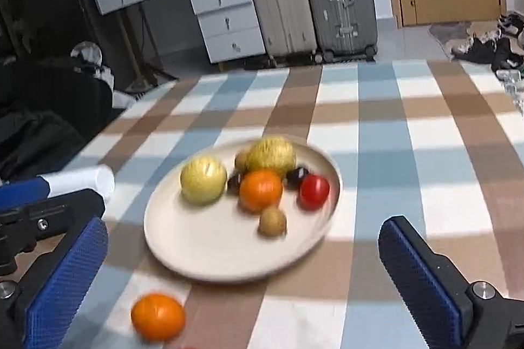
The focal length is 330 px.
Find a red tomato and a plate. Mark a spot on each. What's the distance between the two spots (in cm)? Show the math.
Red tomato: pixel (313, 194), depth ≈ 29.9 cm
Plate: pixel (205, 243), depth ≈ 30.4 cm
Gap in the image plane ≈ 11.3 cm
Depth gap = 30.4 − 29.9 = 0.5 cm
Total distance = √(gap in the image plane² + depth gap²) = √(11.3² + 0.5²) = 11.3 cm
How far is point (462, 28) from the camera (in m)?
1.85
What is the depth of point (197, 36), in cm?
232.6
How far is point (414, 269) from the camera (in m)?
0.08
